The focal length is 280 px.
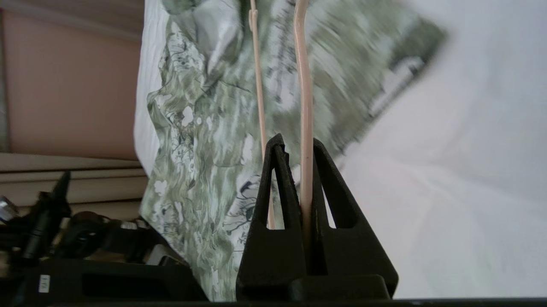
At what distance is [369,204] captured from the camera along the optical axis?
201 mm

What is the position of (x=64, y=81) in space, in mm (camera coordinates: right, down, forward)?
(-977, -340, 1270)

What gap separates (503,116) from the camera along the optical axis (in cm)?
13.9

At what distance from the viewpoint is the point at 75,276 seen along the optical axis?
430 millimetres

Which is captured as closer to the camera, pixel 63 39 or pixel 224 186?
pixel 224 186

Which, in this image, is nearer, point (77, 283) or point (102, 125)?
point (77, 283)

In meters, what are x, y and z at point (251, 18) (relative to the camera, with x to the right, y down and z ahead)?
(-0.028, -0.167, 0.339)

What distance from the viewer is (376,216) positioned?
19.7cm

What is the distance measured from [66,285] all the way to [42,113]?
1.223 meters

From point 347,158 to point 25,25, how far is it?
5.055 ft

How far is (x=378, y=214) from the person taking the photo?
0.642ft

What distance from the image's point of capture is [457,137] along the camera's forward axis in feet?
0.513

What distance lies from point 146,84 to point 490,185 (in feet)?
2.919

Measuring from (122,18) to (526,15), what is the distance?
4.972 feet

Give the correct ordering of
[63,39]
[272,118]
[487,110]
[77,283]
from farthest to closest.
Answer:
[63,39] → [77,283] → [272,118] → [487,110]

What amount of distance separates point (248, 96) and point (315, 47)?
0.126m

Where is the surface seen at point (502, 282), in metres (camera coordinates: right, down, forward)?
(0.117, 0.066, 0.140)

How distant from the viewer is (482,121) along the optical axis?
146 millimetres

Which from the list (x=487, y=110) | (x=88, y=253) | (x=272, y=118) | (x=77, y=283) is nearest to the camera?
(x=487, y=110)

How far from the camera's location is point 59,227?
2.190ft

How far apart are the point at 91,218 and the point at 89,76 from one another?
0.910 metres

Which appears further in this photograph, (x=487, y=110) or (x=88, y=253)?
(x=88, y=253)

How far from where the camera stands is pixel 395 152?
0.186 meters
